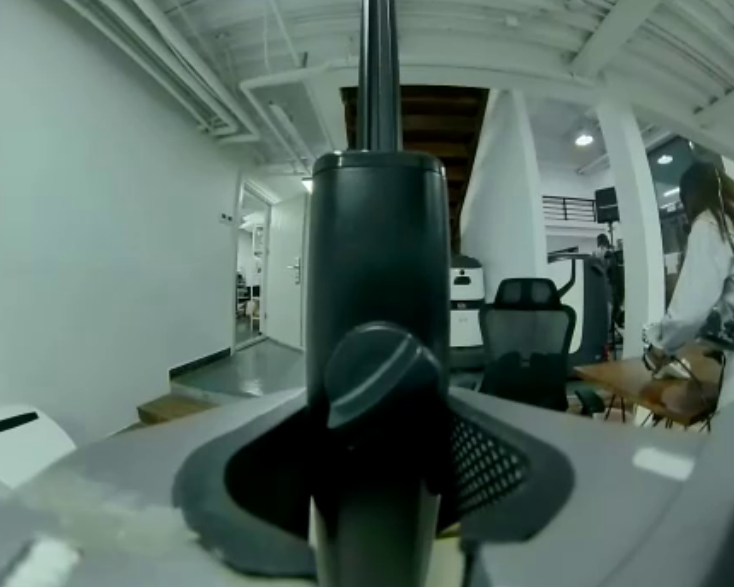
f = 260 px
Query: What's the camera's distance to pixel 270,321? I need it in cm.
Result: around 337.9 cm
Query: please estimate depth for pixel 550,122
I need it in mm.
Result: around 2557 mm
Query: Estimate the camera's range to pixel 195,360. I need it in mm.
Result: around 2086 mm
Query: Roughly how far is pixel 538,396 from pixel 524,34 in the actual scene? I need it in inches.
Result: around 91.7 in
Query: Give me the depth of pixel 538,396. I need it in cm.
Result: around 117.5 cm
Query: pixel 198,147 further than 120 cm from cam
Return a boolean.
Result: true
